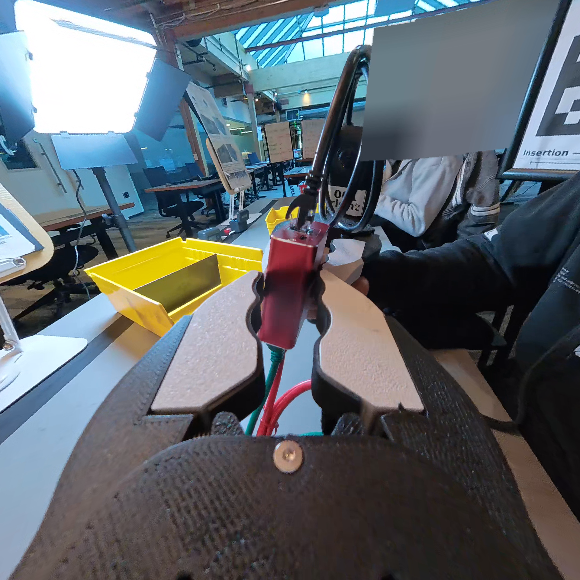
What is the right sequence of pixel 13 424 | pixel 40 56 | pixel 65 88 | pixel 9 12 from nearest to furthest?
pixel 13 424, pixel 40 56, pixel 65 88, pixel 9 12

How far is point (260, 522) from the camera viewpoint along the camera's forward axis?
0.136ft

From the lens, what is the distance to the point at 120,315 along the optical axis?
1.669 feet

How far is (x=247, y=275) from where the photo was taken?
0.388 ft

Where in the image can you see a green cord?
(270, 376)

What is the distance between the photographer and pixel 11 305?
7.157 ft

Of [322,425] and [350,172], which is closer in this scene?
[350,172]

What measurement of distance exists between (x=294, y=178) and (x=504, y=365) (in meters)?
2.821

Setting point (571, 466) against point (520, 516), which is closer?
point (520, 516)

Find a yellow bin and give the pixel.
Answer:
(125,282)

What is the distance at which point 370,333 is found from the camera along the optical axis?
8.6 cm

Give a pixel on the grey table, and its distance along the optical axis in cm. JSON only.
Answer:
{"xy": [94, 376], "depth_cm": 36.2}

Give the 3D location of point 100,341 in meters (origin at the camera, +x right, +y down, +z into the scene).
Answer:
(-0.342, 0.093, 0.438)

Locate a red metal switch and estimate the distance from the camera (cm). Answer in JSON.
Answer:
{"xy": [291, 276], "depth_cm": 12.1}

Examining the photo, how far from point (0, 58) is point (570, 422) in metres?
0.821

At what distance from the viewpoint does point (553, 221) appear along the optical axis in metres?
0.277

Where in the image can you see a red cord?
(271,399)

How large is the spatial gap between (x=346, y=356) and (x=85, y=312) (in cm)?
65.2

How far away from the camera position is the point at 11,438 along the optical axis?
0.943 ft

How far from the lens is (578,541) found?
0.170m

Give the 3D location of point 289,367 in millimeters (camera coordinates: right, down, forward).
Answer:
(-1, 108, 338)

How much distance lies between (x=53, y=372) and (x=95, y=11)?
5.754 meters
